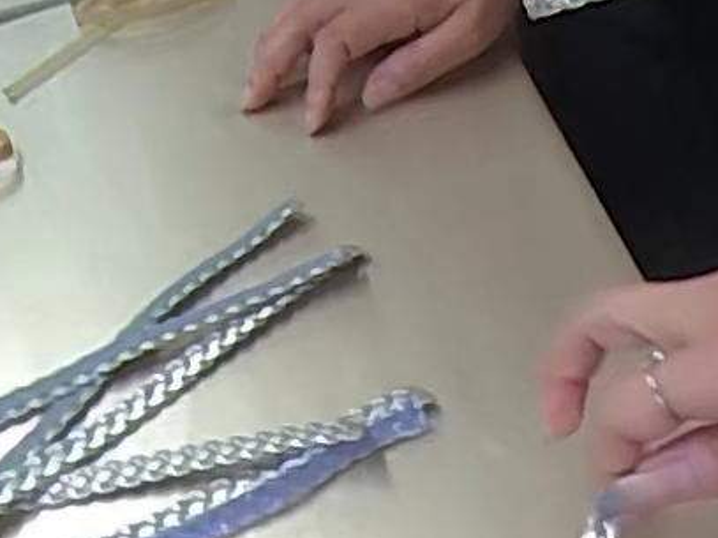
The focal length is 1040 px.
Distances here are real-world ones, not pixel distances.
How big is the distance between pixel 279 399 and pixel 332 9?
208 mm

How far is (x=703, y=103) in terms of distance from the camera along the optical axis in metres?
0.609

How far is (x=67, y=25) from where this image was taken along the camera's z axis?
0.574m

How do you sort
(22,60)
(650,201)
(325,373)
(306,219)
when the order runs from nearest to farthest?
(325,373) < (306,219) < (22,60) < (650,201)

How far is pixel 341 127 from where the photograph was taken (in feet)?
1.661

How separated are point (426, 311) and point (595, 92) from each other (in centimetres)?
21.5

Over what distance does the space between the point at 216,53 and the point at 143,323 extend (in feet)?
0.606

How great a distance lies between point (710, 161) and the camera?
637mm

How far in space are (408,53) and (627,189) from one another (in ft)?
0.647

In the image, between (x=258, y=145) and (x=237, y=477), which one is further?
(x=258, y=145)

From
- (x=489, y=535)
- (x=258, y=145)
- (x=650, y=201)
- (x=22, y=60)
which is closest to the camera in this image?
(x=489, y=535)

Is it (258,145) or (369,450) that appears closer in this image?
(369,450)

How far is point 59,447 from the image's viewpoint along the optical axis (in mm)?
384

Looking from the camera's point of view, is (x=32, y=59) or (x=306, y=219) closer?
(x=306, y=219)

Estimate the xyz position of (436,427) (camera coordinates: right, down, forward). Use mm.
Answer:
(29, 59, 387)

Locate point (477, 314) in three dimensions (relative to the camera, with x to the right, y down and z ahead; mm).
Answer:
(49, 19, 432)

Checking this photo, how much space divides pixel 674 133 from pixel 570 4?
0.273 meters

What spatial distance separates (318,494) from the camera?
36.8 cm

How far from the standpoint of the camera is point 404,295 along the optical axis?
1.434 feet

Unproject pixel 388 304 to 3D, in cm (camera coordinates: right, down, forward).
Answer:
(1.3, 1.5, 43.4)

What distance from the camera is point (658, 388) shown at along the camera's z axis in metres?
0.272

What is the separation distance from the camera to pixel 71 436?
388 millimetres

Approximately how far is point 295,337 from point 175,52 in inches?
8.02
